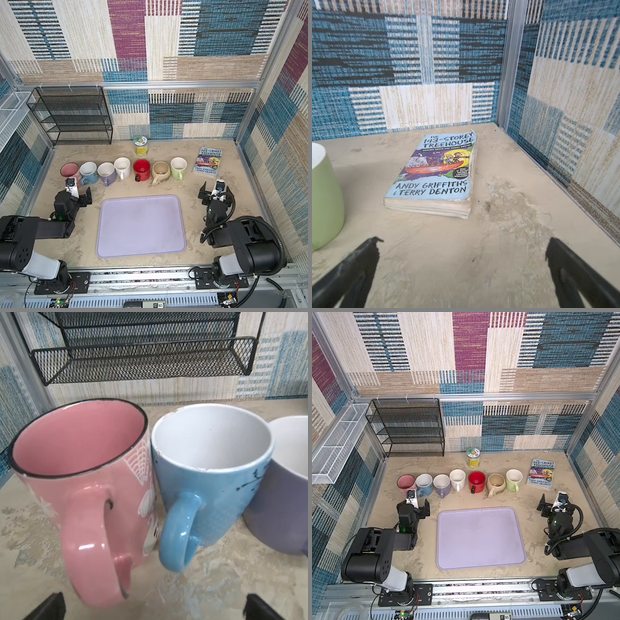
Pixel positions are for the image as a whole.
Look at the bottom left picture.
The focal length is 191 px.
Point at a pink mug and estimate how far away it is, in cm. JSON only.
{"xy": [81, 477], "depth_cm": 9.1}
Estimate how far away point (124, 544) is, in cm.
14.0
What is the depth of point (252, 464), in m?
0.105
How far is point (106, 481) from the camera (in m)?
0.098
